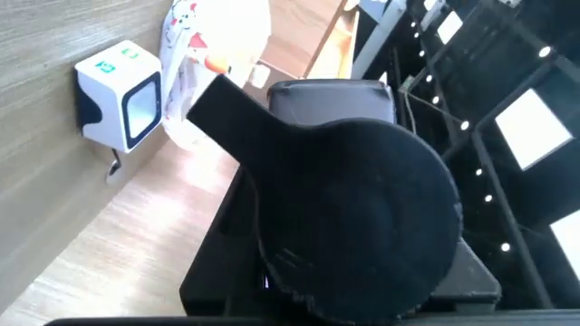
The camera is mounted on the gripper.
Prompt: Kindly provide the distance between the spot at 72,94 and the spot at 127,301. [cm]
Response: 34.8 centimeters

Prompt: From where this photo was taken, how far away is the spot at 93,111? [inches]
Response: 14.3 inches

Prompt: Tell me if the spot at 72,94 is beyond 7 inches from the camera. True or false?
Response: true

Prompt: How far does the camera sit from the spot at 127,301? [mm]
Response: 494 millimeters

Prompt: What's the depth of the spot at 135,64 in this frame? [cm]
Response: 37.3 centimeters

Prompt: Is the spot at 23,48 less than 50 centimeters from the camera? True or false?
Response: true

